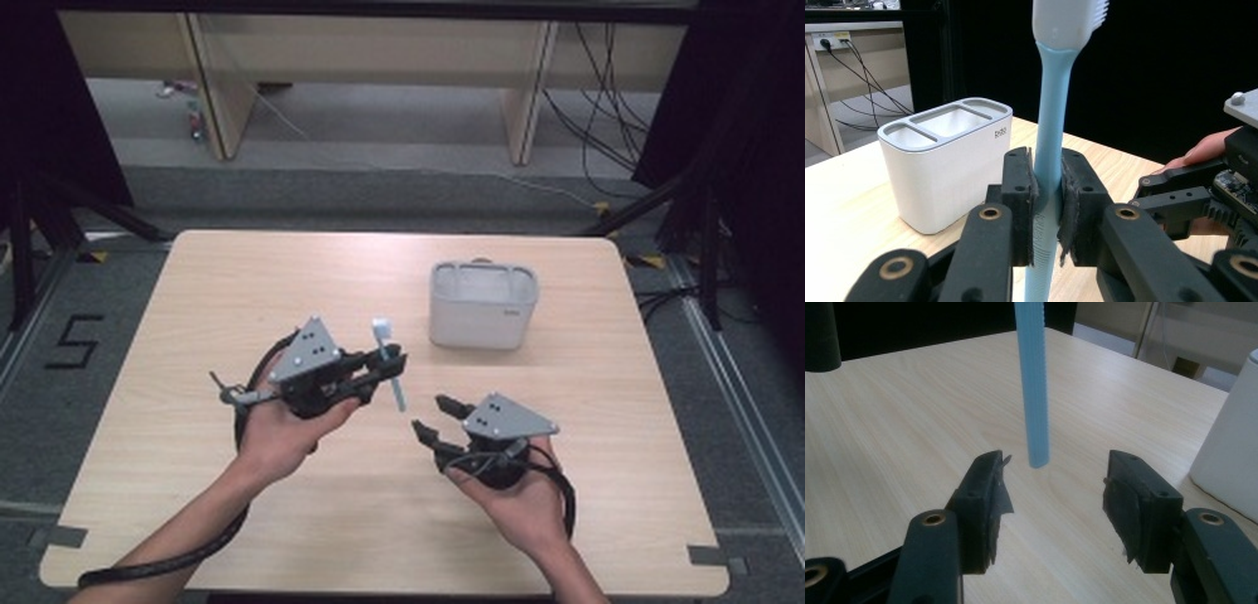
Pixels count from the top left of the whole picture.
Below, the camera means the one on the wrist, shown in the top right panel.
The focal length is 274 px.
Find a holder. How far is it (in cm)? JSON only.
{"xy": [942, 164], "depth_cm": 26.2}
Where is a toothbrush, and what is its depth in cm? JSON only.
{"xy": [1049, 126], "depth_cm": 8.4}
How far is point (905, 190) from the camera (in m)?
0.27
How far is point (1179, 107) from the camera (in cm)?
78.7
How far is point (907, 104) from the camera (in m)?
1.87
